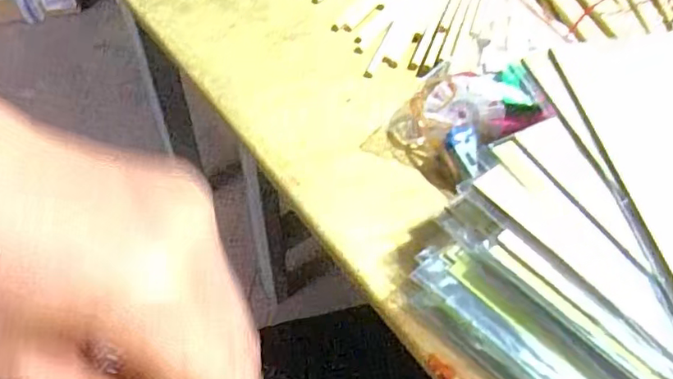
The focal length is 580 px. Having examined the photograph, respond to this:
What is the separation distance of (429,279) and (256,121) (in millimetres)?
136

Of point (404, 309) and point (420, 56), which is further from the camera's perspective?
point (420, 56)

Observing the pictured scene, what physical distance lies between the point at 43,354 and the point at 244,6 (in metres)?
0.268

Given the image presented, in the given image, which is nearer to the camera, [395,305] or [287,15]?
[395,305]

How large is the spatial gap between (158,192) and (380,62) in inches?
7.23

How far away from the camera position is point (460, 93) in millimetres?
294

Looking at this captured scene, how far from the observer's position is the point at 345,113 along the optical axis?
31.6 cm

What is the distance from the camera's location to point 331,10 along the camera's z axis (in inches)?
14.47

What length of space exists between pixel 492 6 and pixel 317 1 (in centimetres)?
10.8

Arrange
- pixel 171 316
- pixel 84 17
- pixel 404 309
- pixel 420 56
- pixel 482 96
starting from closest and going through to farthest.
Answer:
pixel 171 316, pixel 404 309, pixel 482 96, pixel 420 56, pixel 84 17

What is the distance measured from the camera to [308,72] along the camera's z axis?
33.4cm

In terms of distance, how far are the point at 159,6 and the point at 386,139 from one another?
0.174 meters

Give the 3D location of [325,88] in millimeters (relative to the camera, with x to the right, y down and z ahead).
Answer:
(-6, -57, 327)

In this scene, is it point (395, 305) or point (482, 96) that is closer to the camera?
point (395, 305)

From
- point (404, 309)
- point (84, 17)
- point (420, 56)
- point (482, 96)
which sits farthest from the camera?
point (84, 17)

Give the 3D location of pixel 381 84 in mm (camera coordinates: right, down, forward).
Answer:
(25, -60, 332)

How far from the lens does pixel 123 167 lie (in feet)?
0.647

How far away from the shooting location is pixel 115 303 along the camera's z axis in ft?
0.496

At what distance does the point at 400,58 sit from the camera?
34.0 centimetres

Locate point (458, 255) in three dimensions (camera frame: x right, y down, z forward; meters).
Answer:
(0.048, 0.026, 0.230)

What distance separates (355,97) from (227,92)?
0.070 m

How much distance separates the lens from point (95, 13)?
1.375 meters

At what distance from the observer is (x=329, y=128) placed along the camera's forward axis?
1.014ft
